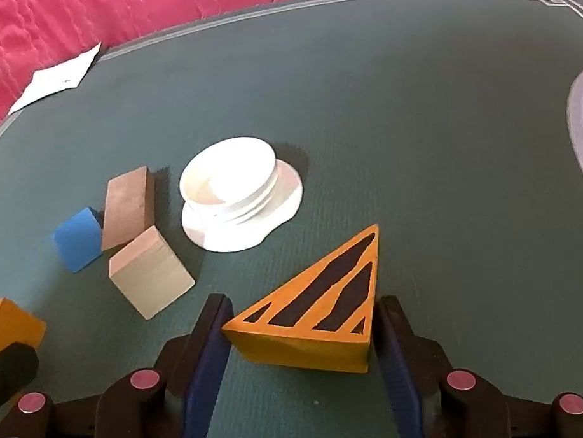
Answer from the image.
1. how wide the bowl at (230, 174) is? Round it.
5 centimeters.
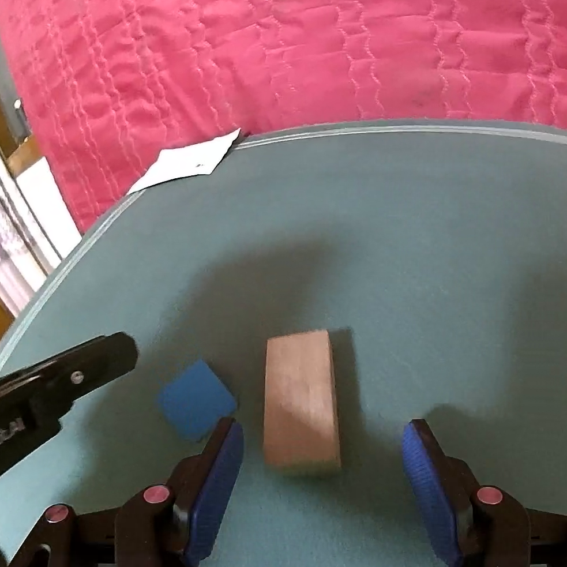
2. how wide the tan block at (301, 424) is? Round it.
3 centimeters.
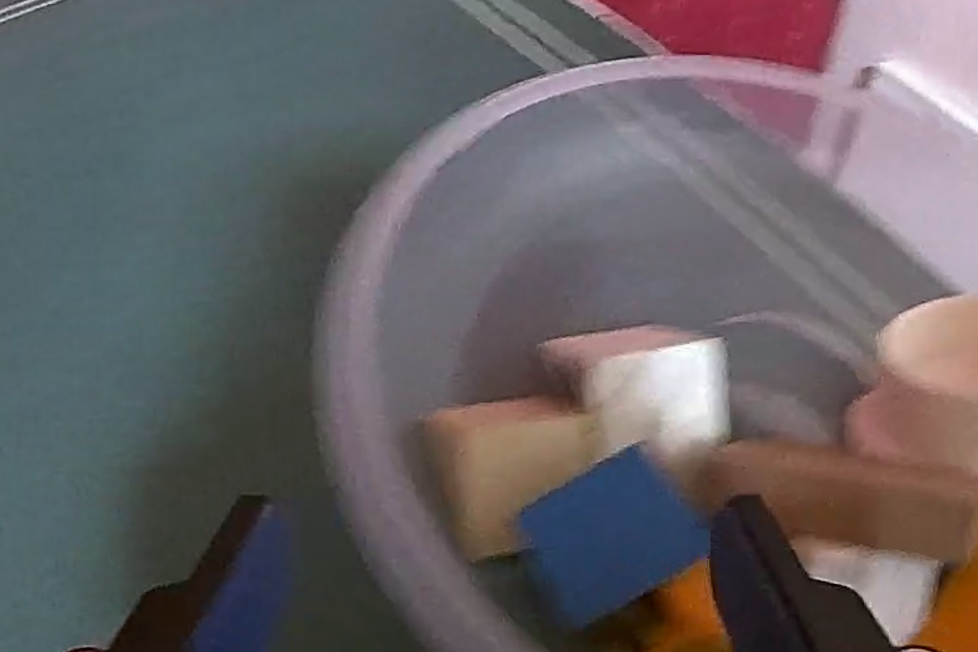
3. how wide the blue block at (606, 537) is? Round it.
3 centimeters.
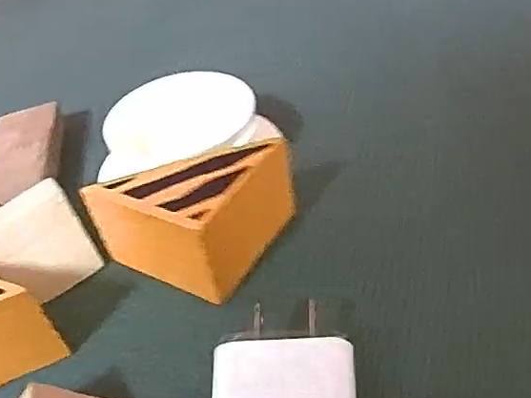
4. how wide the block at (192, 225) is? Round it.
4 centimeters.
